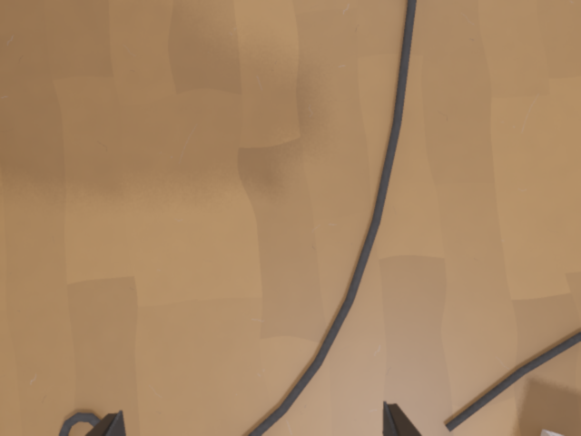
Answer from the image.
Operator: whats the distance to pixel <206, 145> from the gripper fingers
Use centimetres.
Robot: About 14.0 cm
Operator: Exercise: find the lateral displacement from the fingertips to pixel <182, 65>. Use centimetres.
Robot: Left: 4.2 cm
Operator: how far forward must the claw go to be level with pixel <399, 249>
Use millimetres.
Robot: About 112 mm
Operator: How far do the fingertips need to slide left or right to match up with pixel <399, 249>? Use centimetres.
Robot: Right: 6.0 cm
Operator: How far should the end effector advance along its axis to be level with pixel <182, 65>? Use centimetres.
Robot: About 13.8 cm
